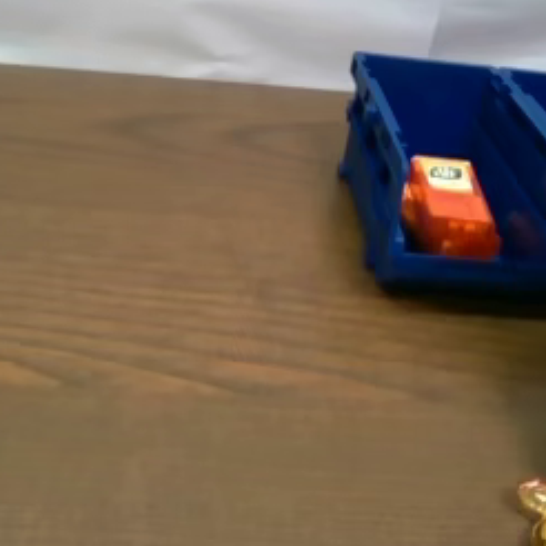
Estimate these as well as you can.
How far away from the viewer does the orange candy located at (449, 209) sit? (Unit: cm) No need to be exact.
39 cm

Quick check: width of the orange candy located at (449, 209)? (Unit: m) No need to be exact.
0.05 m

